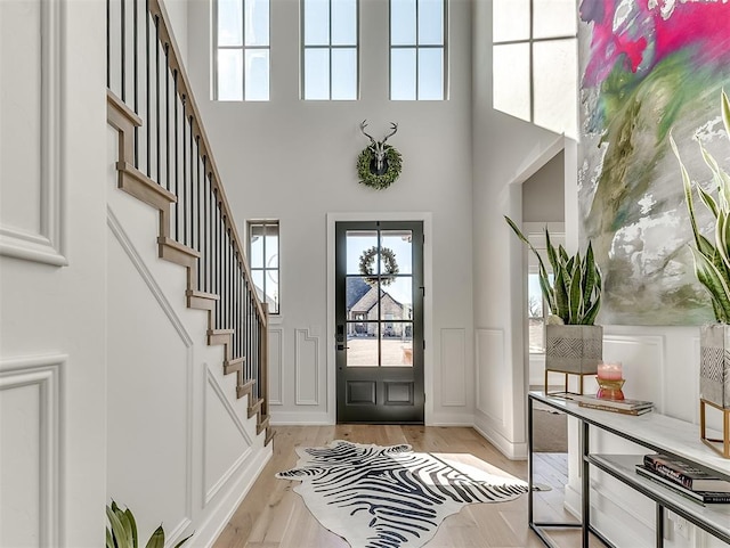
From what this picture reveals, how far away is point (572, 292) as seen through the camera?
2461mm

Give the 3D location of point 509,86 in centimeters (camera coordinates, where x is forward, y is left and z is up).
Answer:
(395, -119, 155)

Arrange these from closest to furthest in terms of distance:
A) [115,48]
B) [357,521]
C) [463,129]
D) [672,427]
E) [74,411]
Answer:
1. [74,411]
2. [672,427]
3. [357,521]
4. [115,48]
5. [463,129]

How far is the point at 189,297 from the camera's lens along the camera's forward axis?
217 cm

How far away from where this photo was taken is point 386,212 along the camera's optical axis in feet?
16.4

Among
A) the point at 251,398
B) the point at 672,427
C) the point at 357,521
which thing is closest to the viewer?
the point at 672,427

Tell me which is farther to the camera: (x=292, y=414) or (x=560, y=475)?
(x=292, y=414)

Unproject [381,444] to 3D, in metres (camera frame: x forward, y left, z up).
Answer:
(4.19, -0.14, -1.49)

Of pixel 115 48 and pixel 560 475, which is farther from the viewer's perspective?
pixel 115 48

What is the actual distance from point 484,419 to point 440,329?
3.17 ft

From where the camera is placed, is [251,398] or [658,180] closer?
[658,180]

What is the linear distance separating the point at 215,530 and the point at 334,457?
1457 mm

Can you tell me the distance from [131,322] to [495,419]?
344 centimetres

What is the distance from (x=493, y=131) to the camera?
438 centimetres

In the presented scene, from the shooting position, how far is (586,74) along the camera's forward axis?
265 cm

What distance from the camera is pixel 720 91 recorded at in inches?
65.8

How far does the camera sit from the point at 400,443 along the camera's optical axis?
4234 mm

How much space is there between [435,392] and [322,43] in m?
3.91

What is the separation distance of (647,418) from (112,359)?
202 centimetres

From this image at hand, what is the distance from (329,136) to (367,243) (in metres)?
1.20

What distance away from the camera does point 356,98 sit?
202 inches

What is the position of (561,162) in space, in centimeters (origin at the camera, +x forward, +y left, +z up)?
(425, -174, 99)

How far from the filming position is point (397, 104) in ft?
16.6
